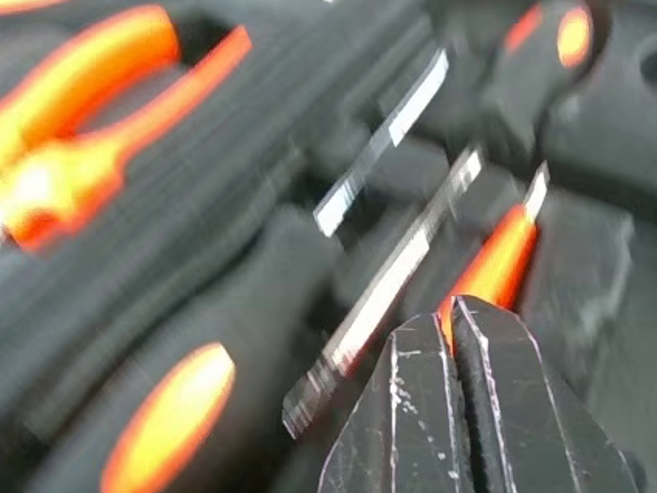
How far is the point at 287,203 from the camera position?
14.8 cm

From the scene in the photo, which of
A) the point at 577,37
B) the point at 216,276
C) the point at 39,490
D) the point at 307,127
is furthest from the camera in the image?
the point at 577,37

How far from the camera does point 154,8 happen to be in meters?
0.205

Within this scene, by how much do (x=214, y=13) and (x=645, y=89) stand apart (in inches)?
5.43

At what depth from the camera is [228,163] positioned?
14.7 centimetres

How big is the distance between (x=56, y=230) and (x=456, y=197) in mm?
88

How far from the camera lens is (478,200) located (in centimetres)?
14.5

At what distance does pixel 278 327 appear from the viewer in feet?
0.387

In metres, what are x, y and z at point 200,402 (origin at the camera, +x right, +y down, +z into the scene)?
(-0.022, 0.027, 0.106)

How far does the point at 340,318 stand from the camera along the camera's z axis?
125mm

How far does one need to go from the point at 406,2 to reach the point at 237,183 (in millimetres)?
102

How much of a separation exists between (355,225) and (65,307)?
65 mm

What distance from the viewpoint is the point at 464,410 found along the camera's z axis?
0.065 meters

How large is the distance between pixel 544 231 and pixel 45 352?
0.342ft

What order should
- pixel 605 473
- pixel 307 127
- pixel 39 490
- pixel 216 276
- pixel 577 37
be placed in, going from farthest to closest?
pixel 577 37, pixel 307 127, pixel 216 276, pixel 39 490, pixel 605 473

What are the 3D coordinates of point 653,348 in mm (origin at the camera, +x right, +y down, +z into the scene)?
(75, 23, 134)

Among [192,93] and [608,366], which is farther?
[192,93]

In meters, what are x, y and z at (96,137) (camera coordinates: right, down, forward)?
(-0.058, -0.027, 0.163)

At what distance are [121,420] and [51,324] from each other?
23 millimetres

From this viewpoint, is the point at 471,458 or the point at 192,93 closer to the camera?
the point at 471,458

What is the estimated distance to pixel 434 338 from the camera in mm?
77

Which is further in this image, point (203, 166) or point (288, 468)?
point (203, 166)

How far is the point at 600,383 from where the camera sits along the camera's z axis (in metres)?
0.128
